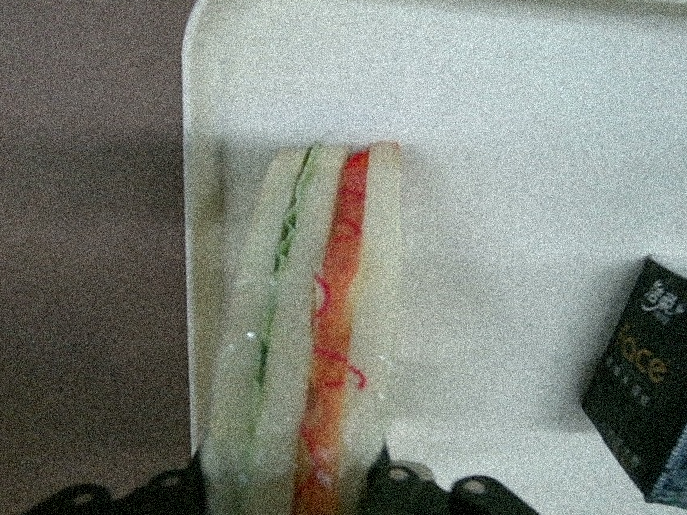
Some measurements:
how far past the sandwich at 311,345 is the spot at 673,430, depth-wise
3.3 centimeters.

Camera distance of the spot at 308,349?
It's roughly 11.7 centimeters from the lens.

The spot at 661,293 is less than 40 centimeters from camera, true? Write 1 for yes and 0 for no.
1

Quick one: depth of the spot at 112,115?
About 18.1 centimeters.

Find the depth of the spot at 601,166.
The spot at 601,166 sits about 17.3 centimeters away.

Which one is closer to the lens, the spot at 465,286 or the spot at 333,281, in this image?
The spot at 333,281 is closest.

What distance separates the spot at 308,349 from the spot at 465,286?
9.4 centimeters or so.

